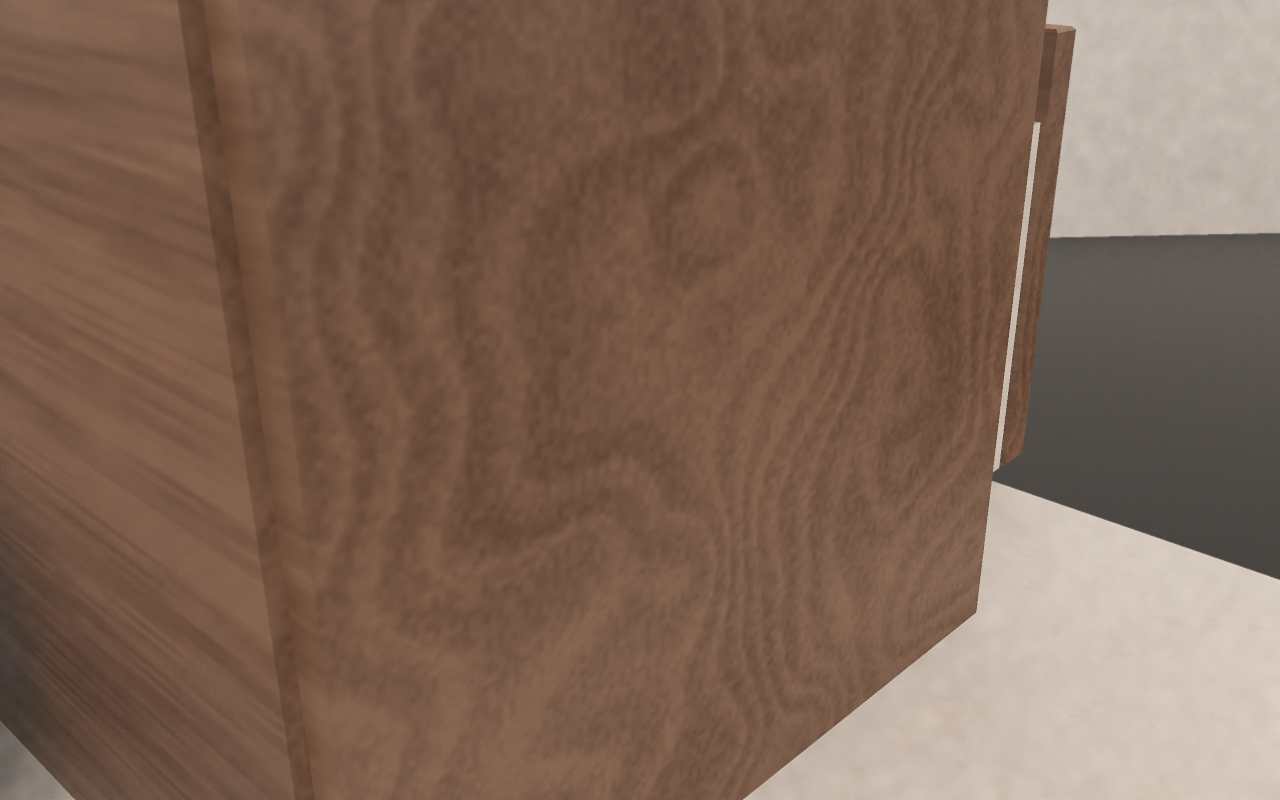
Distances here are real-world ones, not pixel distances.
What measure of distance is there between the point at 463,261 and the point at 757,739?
159 millimetres

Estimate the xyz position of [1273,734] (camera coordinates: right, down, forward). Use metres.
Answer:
(0.164, 0.086, 0.324)

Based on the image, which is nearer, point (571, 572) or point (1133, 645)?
point (571, 572)

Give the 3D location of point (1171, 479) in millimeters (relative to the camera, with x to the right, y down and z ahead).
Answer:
(1011, 151, 2387)

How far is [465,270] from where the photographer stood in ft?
0.64

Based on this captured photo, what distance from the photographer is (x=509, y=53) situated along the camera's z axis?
18.8cm

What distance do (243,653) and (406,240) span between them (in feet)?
0.25

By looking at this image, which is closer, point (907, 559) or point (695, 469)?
point (695, 469)

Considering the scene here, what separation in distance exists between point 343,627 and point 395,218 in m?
0.06

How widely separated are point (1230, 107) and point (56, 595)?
4.07m

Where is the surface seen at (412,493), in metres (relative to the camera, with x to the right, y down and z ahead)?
(-0.036, 0.015, 0.198)

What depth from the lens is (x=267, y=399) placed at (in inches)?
7.12

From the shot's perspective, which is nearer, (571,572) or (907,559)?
(571,572)

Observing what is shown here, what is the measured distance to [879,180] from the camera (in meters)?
0.27

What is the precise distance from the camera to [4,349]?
0.24 metres

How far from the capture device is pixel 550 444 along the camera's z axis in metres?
0.22

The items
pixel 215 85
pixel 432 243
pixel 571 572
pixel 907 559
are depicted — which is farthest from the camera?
pixel 907 559

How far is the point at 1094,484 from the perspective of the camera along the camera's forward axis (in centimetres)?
237.0

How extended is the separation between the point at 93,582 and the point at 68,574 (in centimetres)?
1.3

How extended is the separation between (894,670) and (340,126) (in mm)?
236

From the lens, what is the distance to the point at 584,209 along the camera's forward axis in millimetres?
209

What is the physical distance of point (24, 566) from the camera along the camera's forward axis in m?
0.28

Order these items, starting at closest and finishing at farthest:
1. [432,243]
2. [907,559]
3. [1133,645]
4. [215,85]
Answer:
[215,85] → [432,243] → [907,559] → [1133,645]
